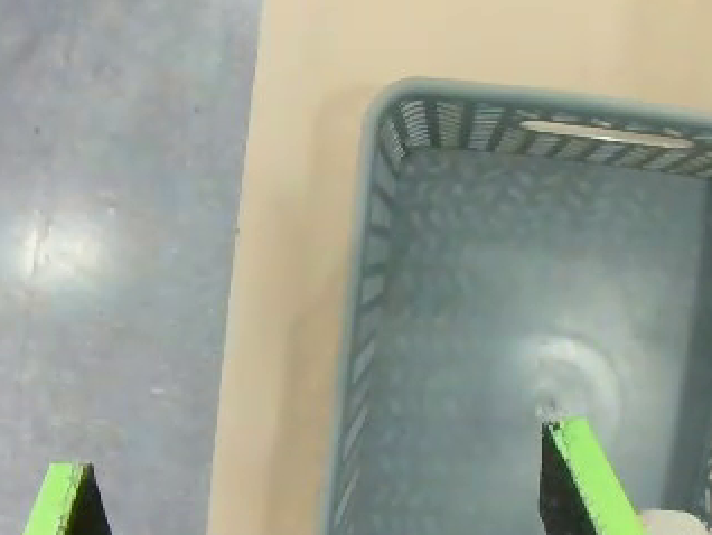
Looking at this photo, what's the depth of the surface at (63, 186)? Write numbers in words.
Five feet.
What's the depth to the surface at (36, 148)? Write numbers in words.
Five feet.
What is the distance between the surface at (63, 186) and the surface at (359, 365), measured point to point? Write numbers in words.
Four feet.
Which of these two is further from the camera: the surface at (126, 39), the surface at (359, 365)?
The surface at (126, 39).
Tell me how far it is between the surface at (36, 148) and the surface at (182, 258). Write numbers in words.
One foot.
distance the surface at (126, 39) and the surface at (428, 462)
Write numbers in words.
Four feet.
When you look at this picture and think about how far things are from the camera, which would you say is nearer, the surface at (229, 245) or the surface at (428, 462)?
The surface at (428, 462).
